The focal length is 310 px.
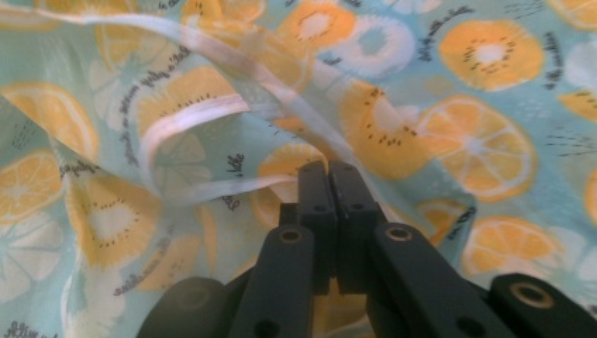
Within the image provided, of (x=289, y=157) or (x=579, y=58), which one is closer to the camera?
(x=289, y=157)

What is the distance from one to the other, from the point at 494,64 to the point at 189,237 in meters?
0.162

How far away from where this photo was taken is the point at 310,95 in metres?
0.120

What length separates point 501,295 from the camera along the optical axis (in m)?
0.057

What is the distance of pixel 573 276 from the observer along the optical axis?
0.106 metres

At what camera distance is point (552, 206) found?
0.117 meters

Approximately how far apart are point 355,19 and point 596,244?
153 millimetres

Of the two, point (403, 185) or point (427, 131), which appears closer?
point (403, 185)

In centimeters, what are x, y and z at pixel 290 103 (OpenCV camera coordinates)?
(-0.2, -2.4, 11.3)

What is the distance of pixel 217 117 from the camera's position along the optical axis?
0.113 m

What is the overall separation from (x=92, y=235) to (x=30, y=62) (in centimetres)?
8.8

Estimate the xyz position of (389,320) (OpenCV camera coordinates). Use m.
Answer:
(0.020, 0.033, 0.066)

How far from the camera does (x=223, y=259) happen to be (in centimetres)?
10.6

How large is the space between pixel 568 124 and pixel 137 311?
18.3cm

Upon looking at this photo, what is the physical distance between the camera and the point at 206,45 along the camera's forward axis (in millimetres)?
115

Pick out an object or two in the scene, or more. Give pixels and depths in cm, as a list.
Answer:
- bag [456,141]: 13.4 cm

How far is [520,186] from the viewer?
122mm

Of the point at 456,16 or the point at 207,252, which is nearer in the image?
the point at 207,252
